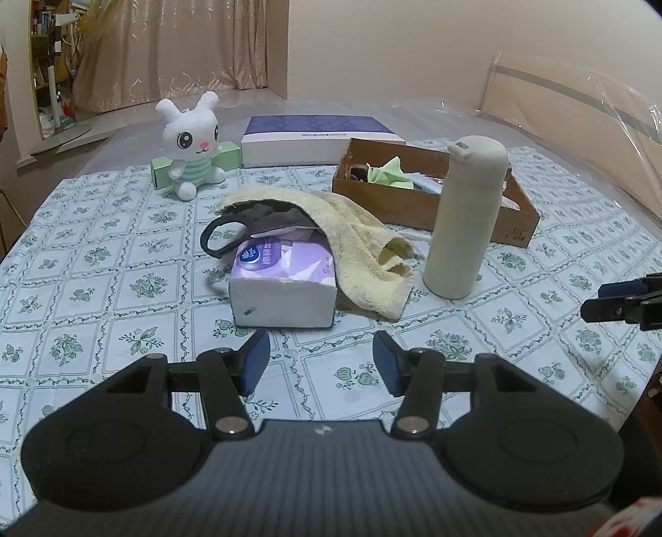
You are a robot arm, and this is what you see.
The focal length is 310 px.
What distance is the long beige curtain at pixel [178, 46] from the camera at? 57.7 in.
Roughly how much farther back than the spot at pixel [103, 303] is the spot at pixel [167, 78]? 49.8 in.
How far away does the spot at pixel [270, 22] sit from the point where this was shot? 53.7 in.
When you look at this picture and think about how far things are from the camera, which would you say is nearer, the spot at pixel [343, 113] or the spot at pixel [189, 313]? The spot at pixel [189, 313].
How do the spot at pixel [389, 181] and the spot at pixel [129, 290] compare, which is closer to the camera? The spot at pixel [129, 290].
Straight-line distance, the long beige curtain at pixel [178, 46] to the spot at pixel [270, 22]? 24.9 in.
